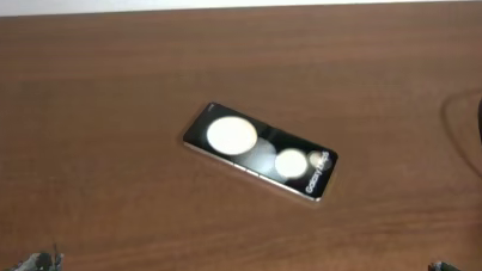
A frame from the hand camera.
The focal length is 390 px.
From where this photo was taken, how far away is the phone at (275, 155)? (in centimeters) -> 43.1 centimeters
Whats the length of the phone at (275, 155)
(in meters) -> 0.166 meters
